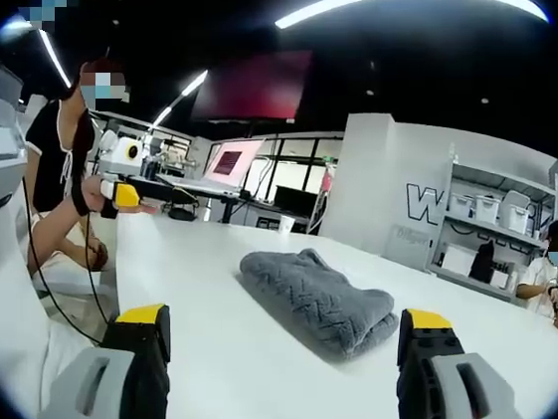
pixel (194, 80) distance to camera:
2.98 m
the towel seen at (319, 300) distance to camera:
0.23 m
distance camera to pixel (388, 209):
2.48 m
distance from camera to pixel (432, 329):
0.07 m
